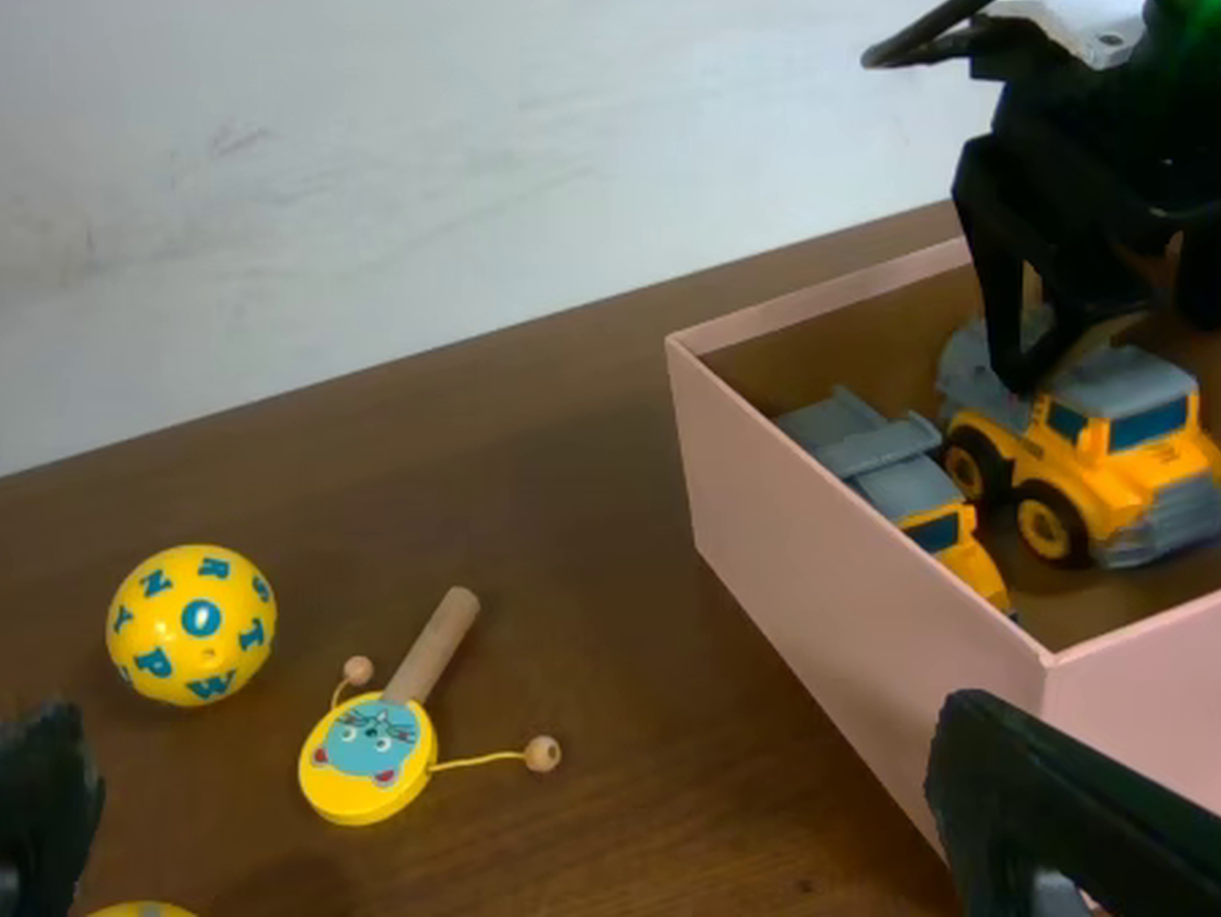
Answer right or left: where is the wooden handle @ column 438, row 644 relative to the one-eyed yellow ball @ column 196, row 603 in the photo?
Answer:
right
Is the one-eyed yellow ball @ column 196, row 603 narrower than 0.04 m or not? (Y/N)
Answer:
N
